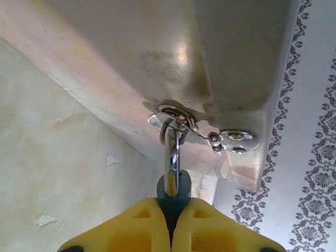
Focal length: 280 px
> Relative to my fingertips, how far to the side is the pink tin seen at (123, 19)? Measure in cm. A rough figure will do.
Close to 1 cm to the left.
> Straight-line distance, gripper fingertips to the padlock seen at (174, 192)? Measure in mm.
Distance is 10 mm.
